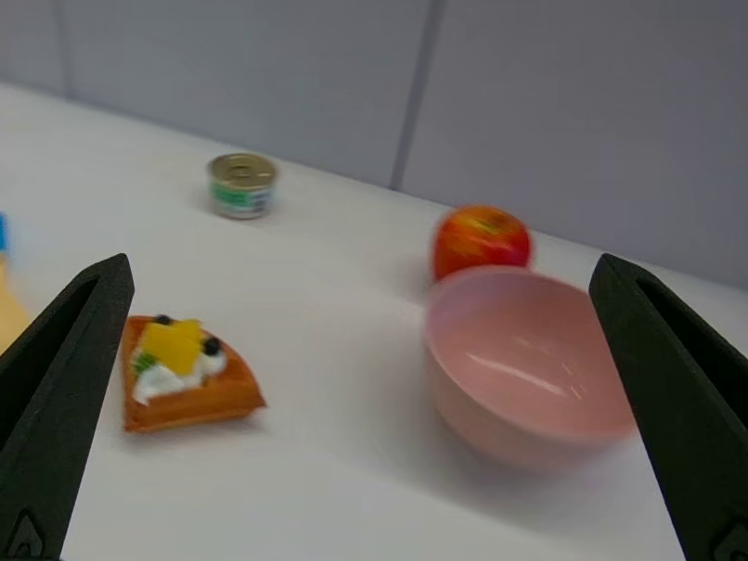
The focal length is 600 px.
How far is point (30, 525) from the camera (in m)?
0.081
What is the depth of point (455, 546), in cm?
35.2
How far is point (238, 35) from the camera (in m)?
0.606
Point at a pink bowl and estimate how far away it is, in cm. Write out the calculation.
Pixel: (525, 370)
Opposite edges: (479, 267), (555, 469)
Size in pixels = sqrt((555 - 479)^2 + (469 - 267)^2) = 216 px
Real size: about 14.6 cm
Distance = focal length * real size / size in pixels = 600 * 14.6 / 216 = 40.6 cm
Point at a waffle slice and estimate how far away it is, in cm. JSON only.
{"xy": [187, 374], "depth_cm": 37.3}
